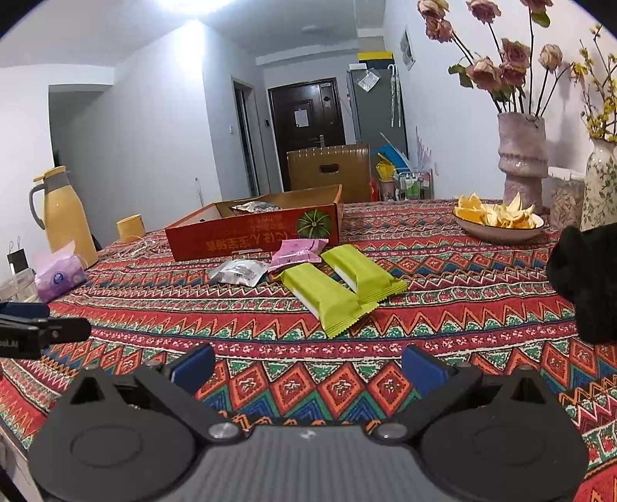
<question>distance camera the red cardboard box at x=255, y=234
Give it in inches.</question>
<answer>It's about 18.7 in away.</answer>
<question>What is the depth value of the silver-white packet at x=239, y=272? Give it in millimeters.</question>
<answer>I'd say 384 mm.</answer>
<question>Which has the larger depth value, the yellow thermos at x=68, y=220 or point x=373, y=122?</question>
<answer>Point x=373, y=122 sits farther back.</answer>
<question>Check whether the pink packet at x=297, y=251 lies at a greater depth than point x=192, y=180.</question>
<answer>No.</answer>
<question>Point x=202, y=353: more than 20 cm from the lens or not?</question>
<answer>No.</answer>
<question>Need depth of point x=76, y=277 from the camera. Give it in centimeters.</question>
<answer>I'd estimate 49.9 cm.</answer>
